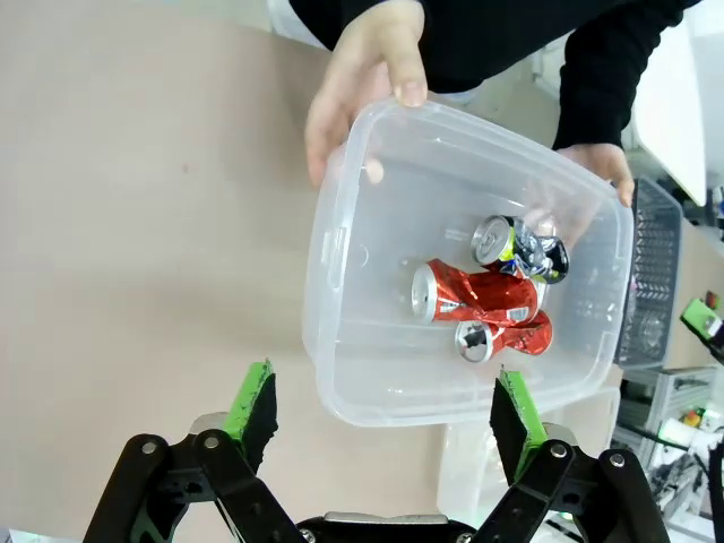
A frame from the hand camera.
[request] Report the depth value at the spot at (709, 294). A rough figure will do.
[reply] Around 1565 mm
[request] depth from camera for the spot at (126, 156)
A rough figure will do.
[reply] Around 341 mm
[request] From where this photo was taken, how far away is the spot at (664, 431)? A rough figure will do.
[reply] Around 1359 mm
